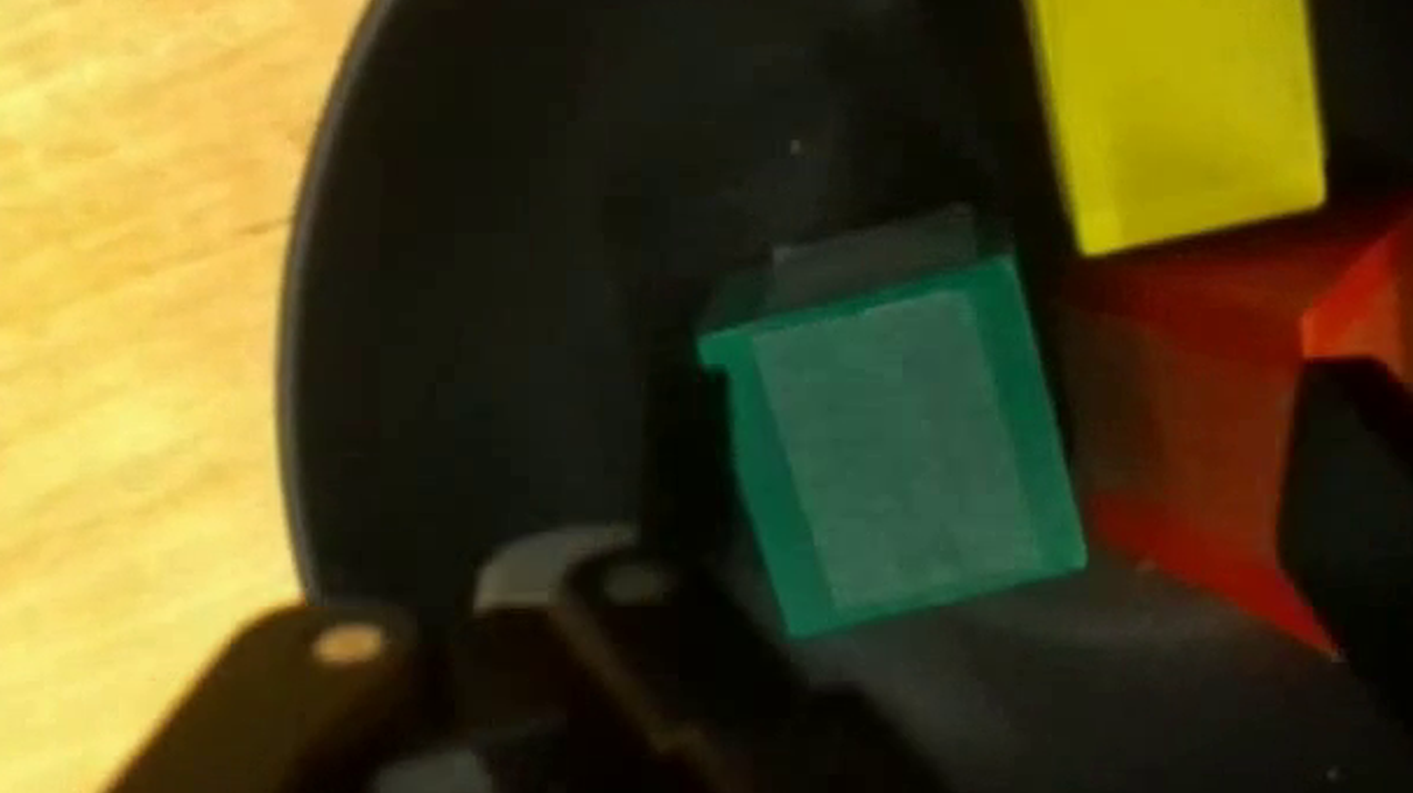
The span of the green block located at <868, 341> from edge to edge is 37 mm.
The camera depth at the green block located at <868, 341> is 191 mm.
